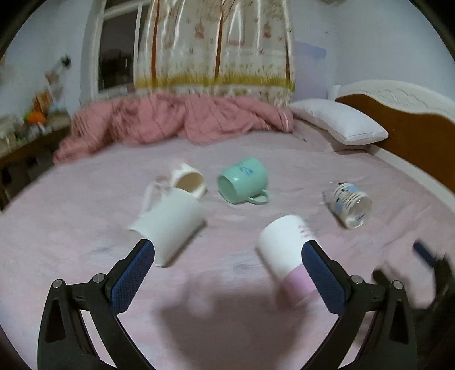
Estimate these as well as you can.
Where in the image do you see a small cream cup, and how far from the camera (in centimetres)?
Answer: x=189, y=182, 40.4 cm
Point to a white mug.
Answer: x=171, y=225
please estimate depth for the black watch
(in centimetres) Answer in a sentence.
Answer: This photo doesn't show any black watch.
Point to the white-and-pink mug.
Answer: x=287, y=250
